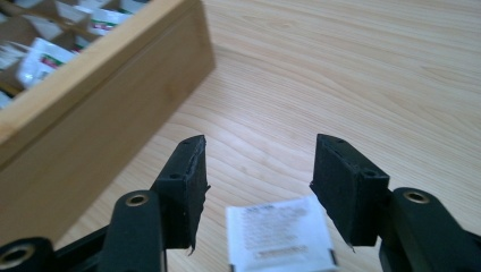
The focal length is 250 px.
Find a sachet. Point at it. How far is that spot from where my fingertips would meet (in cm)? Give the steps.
Where the fingertips would meet: at (259, 150), depth ≈ 11.2 cm
Sachet: at (278, 234), depth ≈ 17.2 cm
Ahead = object depth - fingertip depth = 17.2 - 11.2 = 6.0 cm
Right of the fingertips ≈ 1.8 cm
Down from the fingertips ≈ 6.2 cm
Distance = sqrt(ahead^2 + right^2 + down^2) = sqrt(6.0^2 + 1.8^2 + 6.2^2) = 8.8 cm
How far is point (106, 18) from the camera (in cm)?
21.0
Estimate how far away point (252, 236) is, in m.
0.173
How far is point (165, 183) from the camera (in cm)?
7.0
